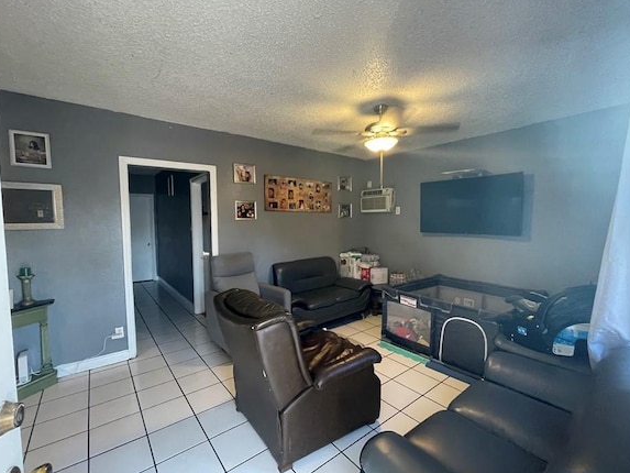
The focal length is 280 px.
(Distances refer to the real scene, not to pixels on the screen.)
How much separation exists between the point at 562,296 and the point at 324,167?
3381mm

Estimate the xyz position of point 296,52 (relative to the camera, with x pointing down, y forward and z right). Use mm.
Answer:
(-1182, 1781, -118)

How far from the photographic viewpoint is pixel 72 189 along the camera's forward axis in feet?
8.69

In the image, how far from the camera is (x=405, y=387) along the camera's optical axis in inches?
94.0

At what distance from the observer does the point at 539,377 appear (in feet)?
5.20

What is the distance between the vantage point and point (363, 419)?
188cm

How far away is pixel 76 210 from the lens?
268 centimetres

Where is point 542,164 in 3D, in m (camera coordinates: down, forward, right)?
(-0.79, 3.01, 2.50)

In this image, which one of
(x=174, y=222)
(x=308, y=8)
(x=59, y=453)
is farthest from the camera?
(x=174, y=222)

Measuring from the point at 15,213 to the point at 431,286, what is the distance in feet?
14.3

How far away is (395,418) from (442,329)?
105 centimetres

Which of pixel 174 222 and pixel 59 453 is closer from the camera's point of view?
pixel 59 453

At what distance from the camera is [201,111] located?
282 centimetres

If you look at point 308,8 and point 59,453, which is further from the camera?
point 59,453

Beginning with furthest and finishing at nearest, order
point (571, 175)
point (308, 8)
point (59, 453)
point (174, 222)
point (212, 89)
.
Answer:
point (174, 222)
point (571, 175)
point (212, 89)
point (59, 453)
point (308, 8)

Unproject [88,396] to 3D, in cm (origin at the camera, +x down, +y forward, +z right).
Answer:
(132, 234, -187)

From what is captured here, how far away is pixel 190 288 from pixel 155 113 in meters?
2.69

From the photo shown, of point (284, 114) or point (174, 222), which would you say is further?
point (174, 222)

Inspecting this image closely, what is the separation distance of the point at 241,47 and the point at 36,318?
108 inches

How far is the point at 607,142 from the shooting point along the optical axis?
2.60 meters

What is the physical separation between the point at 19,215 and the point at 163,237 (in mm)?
3810

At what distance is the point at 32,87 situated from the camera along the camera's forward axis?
2.31 m

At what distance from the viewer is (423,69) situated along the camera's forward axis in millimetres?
1991
